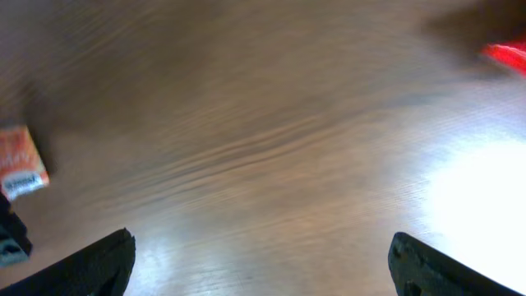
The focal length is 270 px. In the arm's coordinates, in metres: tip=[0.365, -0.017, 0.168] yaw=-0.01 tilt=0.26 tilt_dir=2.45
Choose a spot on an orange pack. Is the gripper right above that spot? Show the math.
Orange pack: pixel (25, 178)
Spot straight below the gripper: (298, 137)
Offset right in the image: about -0.329 m
Offset up in the image: about -0.064 m
Image right, in the arm's axes = (cos(yaw), sin(yaw)) = (cos(-0.01), sin(-0.01)) = (1.000, -0.010)
Image up, in the arm's axes = (-sin(yaw), cos(yaw)) = (0.010, 1.000)
Move = offset right * image right + offset up * image up = -0.329 * (1.000, -0.010) + (-0.064) * (0.010, 1.000) = (-0.330, -0.061) m
Target = tip + move = (0.365, -0.017) + (-0.330, -0.061) = (0.035, -0.078) m
Length of the move = sqrt((-0.330)^2 + (-0.061)^2) = 0.336 m
Lined up (within 0.02 m)? 0.336 >= 0.02, so no
